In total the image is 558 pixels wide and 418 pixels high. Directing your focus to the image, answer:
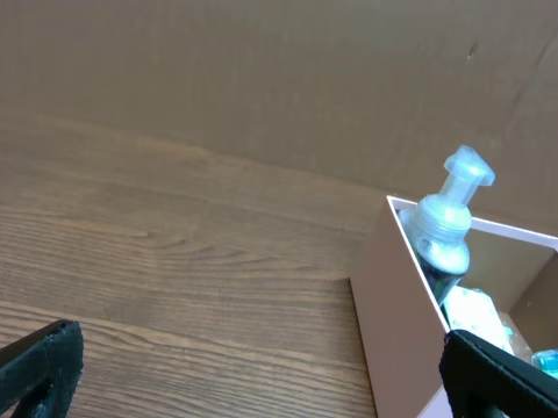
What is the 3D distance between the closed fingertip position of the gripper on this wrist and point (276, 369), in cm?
20.8

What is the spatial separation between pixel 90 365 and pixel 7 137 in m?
0.382

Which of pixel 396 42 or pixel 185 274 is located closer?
pixel 185 274

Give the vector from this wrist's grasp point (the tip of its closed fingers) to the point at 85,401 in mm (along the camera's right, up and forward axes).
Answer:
(-114, -85, 130)

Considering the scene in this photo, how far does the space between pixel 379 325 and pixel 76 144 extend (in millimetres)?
454

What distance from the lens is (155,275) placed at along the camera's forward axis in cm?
33.4

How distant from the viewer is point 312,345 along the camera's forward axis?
0.314 metres

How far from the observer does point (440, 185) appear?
0.651 metres

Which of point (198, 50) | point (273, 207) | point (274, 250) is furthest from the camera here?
point (198, 50)

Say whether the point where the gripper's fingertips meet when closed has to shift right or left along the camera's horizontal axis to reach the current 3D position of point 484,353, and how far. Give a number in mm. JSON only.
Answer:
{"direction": "right", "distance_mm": 49}

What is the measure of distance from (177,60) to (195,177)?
0.175m

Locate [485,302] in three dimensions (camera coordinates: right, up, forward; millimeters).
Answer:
(201, -91, 376)

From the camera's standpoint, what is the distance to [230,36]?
523 millimetres

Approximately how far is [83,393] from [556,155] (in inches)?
28.43

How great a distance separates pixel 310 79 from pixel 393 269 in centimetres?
34.7

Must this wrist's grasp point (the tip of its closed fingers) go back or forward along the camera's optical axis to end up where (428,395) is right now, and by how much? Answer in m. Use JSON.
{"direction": "forward", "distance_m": 0.130}

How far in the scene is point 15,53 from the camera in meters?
0.529

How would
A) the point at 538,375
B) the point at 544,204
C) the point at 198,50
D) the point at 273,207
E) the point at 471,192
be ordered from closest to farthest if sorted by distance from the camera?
the point at 538,375
the point at 471,192
the point at 273,207
the point at 198,50
the point at 544,204

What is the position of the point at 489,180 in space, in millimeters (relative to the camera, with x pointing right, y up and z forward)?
(158, 21, 290)

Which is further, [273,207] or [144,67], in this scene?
[144,67]

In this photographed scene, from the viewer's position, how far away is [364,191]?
2.031 feet

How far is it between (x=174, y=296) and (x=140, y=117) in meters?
0.364

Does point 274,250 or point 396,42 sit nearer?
point 274,250

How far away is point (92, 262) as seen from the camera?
1.068ft

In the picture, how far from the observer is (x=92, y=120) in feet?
1.904

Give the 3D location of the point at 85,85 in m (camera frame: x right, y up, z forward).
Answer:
(-0.292, 0.187, 0.553)

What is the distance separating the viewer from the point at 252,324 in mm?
316
